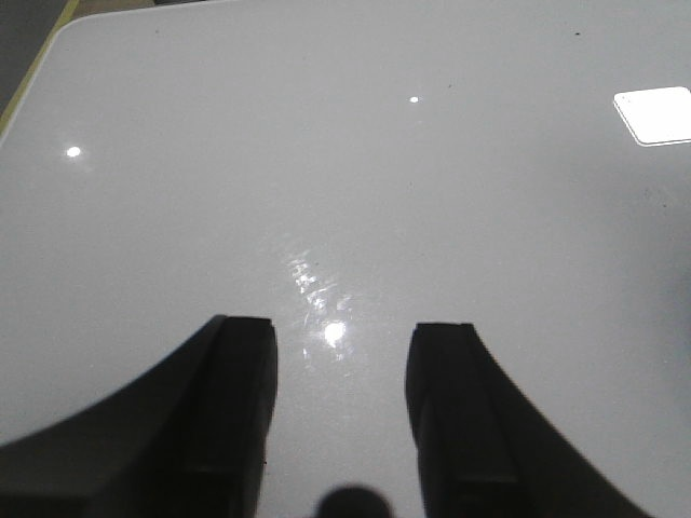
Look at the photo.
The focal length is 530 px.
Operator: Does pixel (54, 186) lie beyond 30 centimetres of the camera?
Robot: yes
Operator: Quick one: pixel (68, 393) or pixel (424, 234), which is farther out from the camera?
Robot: pixel (424, 234)
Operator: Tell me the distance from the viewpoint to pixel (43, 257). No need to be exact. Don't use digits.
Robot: forty-five centimetres
